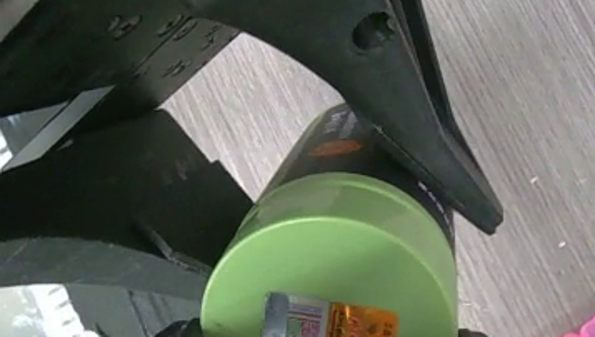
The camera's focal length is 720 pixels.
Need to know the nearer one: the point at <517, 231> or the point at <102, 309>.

The point at <517, 231>.

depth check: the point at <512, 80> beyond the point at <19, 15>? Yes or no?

Yes.

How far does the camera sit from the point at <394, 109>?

147 millimetres.

